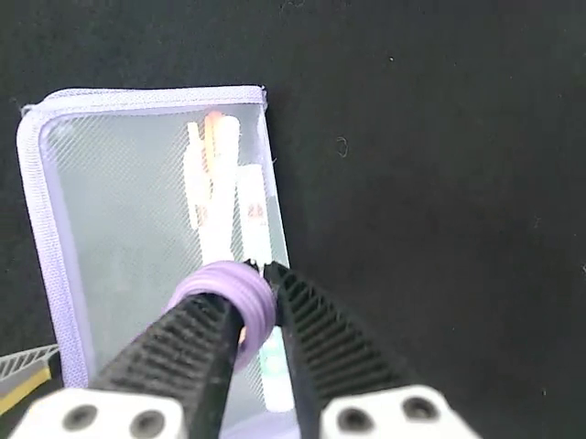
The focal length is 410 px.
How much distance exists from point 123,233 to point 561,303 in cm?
27.6

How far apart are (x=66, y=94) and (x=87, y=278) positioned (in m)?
0.117

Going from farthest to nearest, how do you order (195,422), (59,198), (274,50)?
1. (274,50)
2. (59,198)
3. (195,422)

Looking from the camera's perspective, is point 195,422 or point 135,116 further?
point 135,116

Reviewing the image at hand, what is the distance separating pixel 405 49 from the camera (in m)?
0.264

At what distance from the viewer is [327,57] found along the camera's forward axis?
260mm

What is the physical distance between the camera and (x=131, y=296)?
20.9 cm

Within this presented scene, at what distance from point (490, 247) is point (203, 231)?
18.5 centimetres

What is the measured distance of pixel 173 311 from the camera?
0.104 m

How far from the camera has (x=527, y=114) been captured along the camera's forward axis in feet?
0.892

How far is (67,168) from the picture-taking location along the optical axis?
0.618 ft

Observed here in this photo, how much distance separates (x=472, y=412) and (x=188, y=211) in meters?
0.223

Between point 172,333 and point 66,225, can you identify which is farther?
point 66,225

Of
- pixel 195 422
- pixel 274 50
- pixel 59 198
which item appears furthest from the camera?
pixel 274 50

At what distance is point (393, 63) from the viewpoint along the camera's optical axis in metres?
0.263

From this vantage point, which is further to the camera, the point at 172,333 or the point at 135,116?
the point at 135,116

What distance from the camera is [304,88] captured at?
0.259 m

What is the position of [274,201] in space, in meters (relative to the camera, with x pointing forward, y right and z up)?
(0.253, -0.016, 0.011)

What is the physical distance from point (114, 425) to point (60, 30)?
256mm

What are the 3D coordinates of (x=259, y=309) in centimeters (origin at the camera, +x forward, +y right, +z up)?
(11.8, -1.2, -2.6)

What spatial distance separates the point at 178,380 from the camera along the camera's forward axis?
0.276 feet

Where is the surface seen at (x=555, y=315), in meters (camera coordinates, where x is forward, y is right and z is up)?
(0.277, 0.170, -0.064)

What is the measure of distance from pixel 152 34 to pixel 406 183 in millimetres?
182
